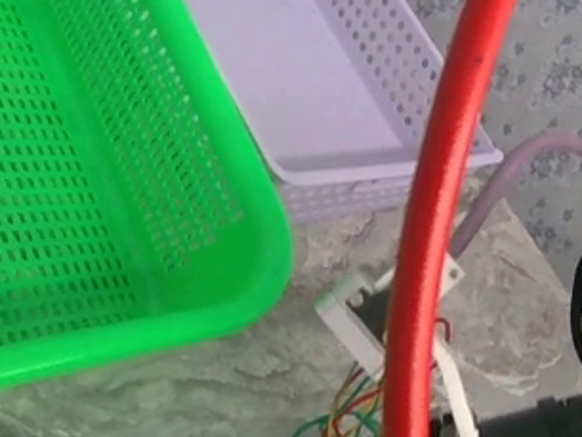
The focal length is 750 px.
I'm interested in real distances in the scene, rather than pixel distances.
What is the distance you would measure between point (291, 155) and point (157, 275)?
0.184 metres

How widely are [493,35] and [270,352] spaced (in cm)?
43.8

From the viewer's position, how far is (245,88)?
613 mm

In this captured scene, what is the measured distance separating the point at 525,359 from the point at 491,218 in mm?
151

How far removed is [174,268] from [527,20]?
50.9 cm

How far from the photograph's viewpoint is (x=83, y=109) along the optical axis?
0.502 metres

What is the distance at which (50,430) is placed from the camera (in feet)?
1.260

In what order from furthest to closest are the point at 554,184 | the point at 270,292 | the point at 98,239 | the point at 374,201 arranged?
the point at 554,184 → the point at 374,201 → the point at 98,239 → the point at 270,292

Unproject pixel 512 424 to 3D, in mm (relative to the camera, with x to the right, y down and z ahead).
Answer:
(80, 75, 262)

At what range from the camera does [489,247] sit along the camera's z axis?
68.1 centimetres

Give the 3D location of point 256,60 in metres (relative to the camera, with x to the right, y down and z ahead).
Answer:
(-0.027, -0.132, 0.643)

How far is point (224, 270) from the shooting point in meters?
0.414

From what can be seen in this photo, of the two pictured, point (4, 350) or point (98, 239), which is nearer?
point (4, 350)

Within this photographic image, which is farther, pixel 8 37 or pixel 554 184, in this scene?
pixel 554 184

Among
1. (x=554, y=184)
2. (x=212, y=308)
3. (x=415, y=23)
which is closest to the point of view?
(x=212, y=308)

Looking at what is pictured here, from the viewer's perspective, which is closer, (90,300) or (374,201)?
(90,300)

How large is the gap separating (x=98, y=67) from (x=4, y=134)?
0.240 ft

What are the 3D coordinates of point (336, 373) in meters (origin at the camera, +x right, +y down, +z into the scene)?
(0.031, 0.104, 0.499)

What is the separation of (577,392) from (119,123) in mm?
439

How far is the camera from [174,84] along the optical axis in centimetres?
45.4

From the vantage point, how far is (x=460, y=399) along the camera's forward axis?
0.268 m

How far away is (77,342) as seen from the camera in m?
0.309

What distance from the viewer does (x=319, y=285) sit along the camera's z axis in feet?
1.769
